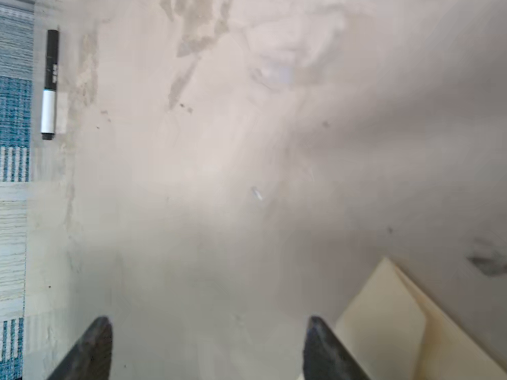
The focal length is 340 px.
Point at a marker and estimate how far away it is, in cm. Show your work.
Location: (48, 107)
Edges: (46, 139), (53, 29)
Apparent span = √((53 − 46)² + (139 − 29)²) = 110 px
Physical span ≈ 14.7 cm
Distance = focal length × physical span / apparent span = 340 × 14.7 / 110 = 45.4 cm
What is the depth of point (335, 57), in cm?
11.9
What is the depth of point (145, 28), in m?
0.249
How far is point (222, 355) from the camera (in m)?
0.160
